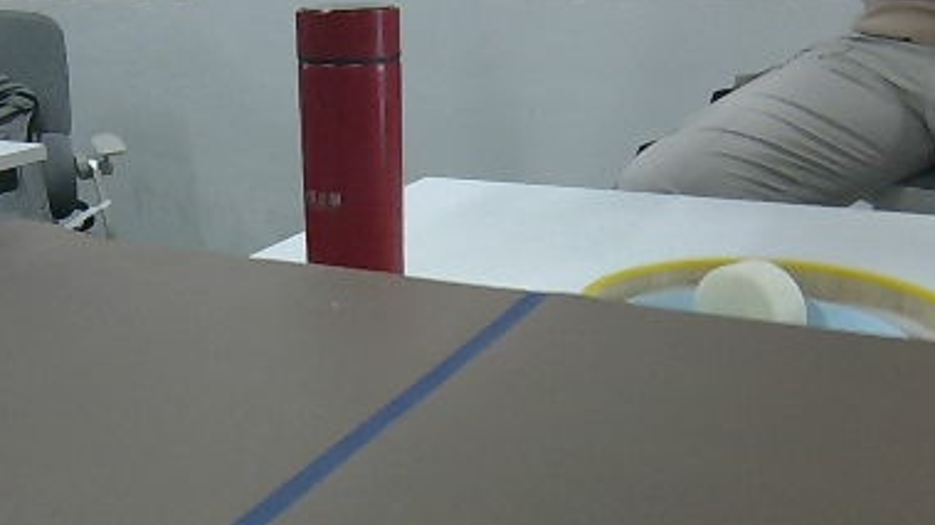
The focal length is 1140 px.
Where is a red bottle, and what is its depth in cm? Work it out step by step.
Position in the image: (349, 48)
Endpoints: (303, 142), (401, 138)
Size in the image = sqrt((401 - 303)^2 + (142 - 138)^2) = 98 px
Real size: about 6.1 cm
Depth = focal length * real size / size in the image = 1140 * 6.1 / 98 = 71.0 cm
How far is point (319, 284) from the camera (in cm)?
59.5
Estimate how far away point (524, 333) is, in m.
0.51
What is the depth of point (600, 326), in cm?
51.9
